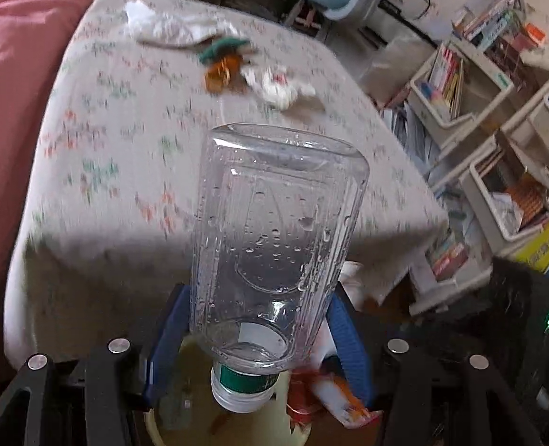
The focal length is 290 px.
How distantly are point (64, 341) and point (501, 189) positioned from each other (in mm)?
994

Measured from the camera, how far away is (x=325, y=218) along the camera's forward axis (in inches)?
3.55

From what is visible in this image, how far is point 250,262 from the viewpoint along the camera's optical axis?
0.327ft

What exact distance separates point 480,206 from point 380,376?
2.704ft

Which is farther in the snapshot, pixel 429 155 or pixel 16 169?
pixel 429 155

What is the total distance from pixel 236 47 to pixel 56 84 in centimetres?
21.3

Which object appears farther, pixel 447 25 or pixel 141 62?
pixel 447 25

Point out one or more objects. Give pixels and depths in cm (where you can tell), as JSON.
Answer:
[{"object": "orange wrapper", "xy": [222, 69], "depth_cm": 29.5}, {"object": "floral-cloth table", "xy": [143, 152], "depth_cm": 20.7}, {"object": "clear plastic bottle", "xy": [277, 238]}]

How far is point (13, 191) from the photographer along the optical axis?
0.588 ft

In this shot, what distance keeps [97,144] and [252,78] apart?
7.87 inches

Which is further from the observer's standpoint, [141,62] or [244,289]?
[141,62]

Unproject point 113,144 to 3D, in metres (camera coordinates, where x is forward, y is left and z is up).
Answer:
(0.196, 0.124, 0.061)

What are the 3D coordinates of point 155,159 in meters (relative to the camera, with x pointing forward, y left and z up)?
(0.210, 0.091, 0.049)

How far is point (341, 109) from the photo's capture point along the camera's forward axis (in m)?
0.429

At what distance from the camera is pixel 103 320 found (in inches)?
8.89

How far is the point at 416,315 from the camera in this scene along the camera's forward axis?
0.837 metres

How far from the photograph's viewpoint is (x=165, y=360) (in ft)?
0.250

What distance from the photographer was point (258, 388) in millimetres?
142
